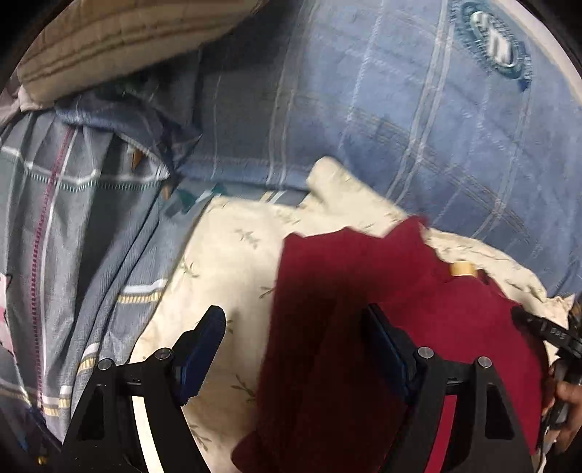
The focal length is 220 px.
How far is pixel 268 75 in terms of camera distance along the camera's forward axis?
17.5 cm

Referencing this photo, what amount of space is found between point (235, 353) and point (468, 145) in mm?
296

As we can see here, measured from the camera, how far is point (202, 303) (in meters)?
0.139

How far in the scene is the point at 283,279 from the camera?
14.1cm

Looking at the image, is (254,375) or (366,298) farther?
(366,298)

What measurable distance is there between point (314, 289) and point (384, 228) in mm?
122

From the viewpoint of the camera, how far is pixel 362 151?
0.660 ft

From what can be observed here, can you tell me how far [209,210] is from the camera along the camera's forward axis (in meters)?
0.197

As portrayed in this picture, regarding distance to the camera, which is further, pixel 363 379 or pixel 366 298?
pixel 366 298

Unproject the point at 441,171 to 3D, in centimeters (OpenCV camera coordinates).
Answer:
(16.1, -8.4, 19.5)

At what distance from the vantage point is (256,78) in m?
0.178

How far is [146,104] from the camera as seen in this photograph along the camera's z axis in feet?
0.524

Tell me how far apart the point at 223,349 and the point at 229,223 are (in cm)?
10.8

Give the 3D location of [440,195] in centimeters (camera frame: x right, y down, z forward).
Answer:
(16.7, -6.0, 21.0)

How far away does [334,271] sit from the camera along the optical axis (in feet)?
0.477

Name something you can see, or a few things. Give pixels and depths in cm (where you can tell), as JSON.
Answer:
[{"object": "dark red garment", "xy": [330, 340], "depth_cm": 11.5}, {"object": "cream leaf-print sheet", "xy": [226, 262], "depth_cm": 16.2}, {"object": "tan neck label", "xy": [462, 270], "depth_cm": 18.5}, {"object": "striped pillow", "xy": [120, 40]}, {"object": "blue plaid blanket", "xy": [418, 127], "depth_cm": 17.8}]

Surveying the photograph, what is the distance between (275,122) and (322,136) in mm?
49

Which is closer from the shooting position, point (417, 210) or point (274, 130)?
point (274, 130)
